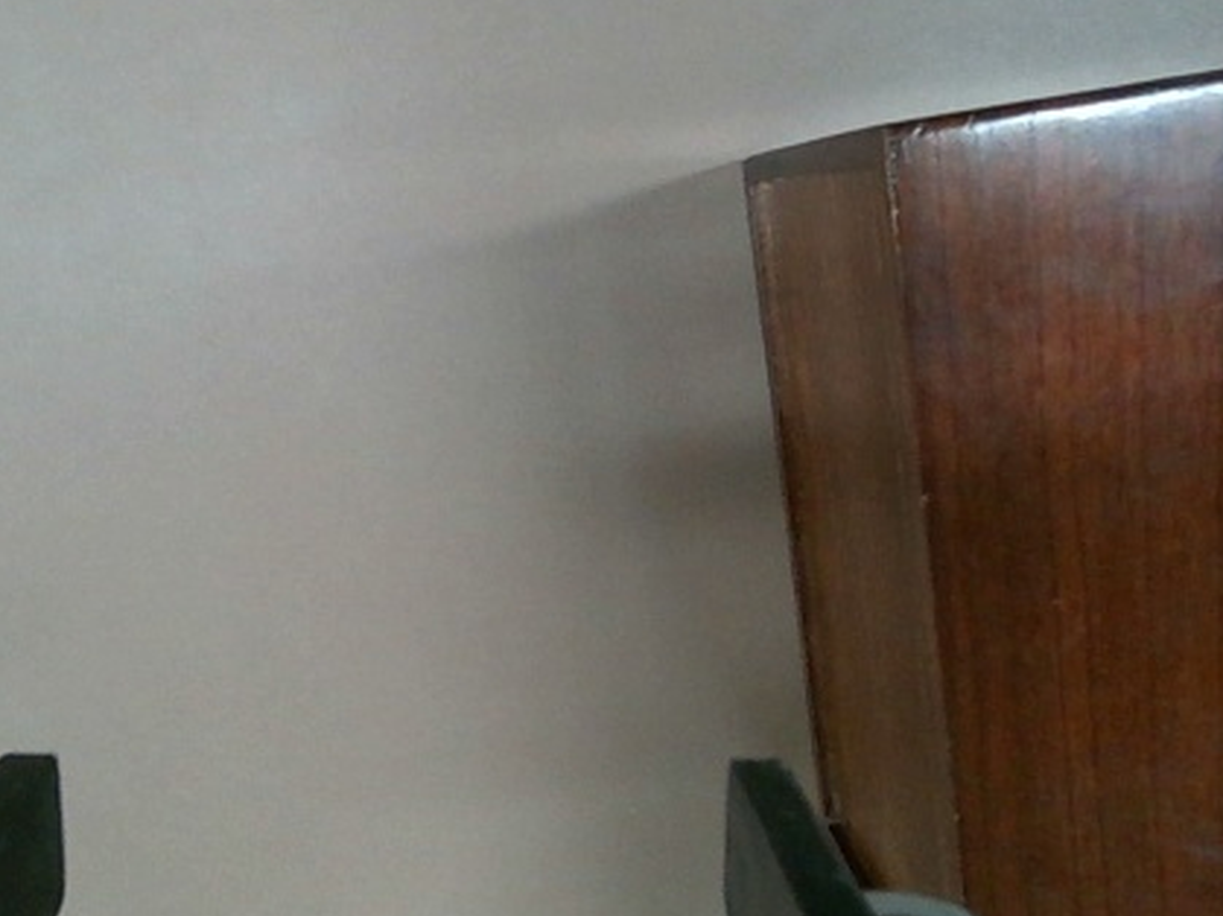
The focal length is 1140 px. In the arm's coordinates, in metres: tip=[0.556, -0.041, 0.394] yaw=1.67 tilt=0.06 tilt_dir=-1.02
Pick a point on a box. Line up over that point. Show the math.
Box: at (1098, 526)
Spot straight below the gripper: (489, 423)
Error right in the image ≈ 0.194 m
Error up in the image ≈ -0.004 m
Image right, in the arm's axes = (cos(yaw), sin(yaw)) = (cos(1.67), sin(1.67)) = (-0.099, 0.995)
Image up, in the arm's axes = (-sin(yaw), cos(yaw)) = (-0.995, -0.099)
Move = error right × image right + error up × image up = 0.194 × (-0.099, 0.995) + (-0.004) × (-0.995, -0.099) = (-0.015, 0.193) m
Goal = tip + move = (0.556, -0.041) + (-0.015, 0.193) = (0.541, 0.152) m
Distance to move = √((-0.015)² + 0.193²) = 0.194 m
Lined up to begin with (within 0.02 m)? 0.194 ≥ 0.02, so no
